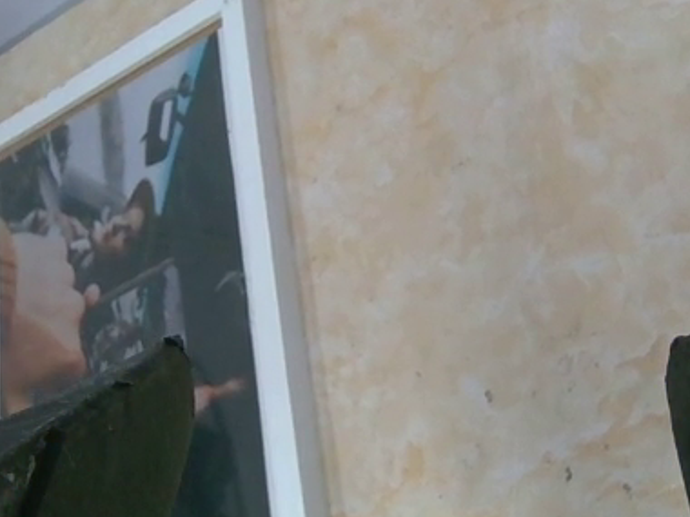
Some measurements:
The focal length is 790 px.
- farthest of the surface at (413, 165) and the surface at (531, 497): the surface at (413, 165)
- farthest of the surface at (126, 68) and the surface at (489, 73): the surface at (126, 68)
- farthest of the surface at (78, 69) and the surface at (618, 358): the surface at (78, 69)
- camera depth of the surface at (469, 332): 416 mm
